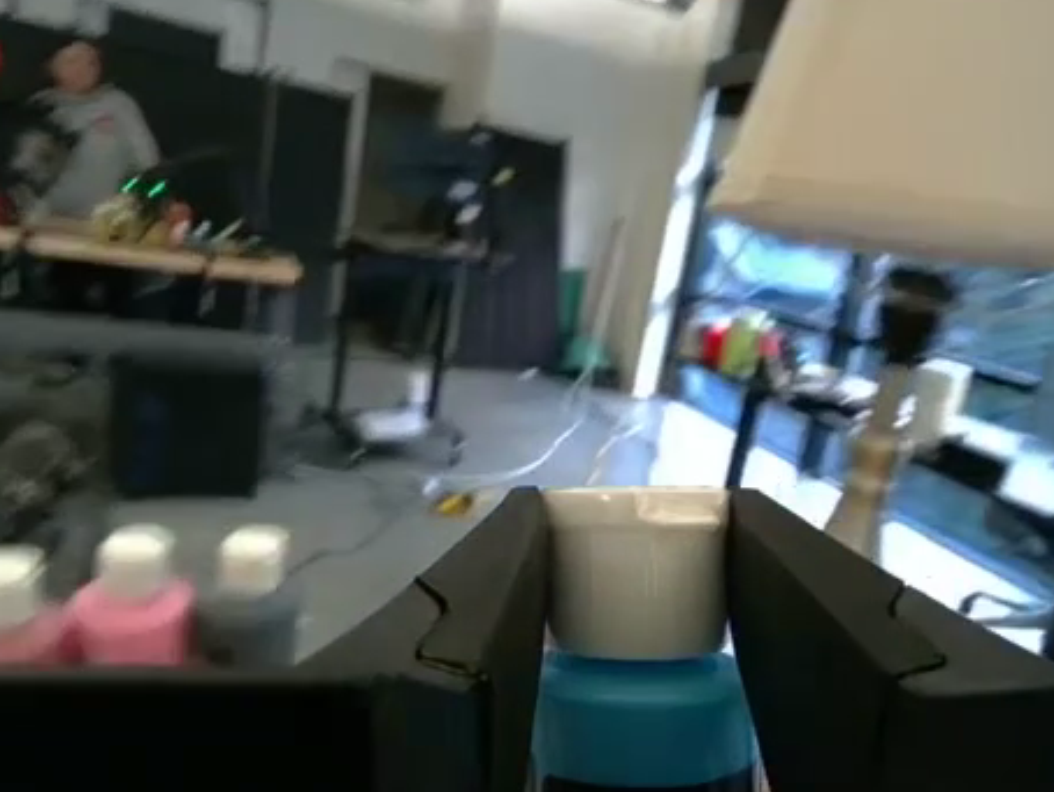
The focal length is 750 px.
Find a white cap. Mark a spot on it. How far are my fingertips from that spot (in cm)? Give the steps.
Where the fingertips would meet: at (631, 522), depth ~ 11.0 cm
White cap: at (630, 616), depth ~ 9.6 cm
Forward = object depth - fingertip depth = 9.6 - 11.0 = -1.4 cm
Right of the fingertips ~ -0.1 cm
Down from the fingertips ~ 1.0 cm
Distance = sqrt(forward**2 + right**2 + down**2) = sqrt((-1.4)**2 + (-0.1)**2 + 1.0**2) = 1.7 cm
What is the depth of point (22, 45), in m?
2.591
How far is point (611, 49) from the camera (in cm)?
503.4
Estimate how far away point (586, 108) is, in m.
5.063
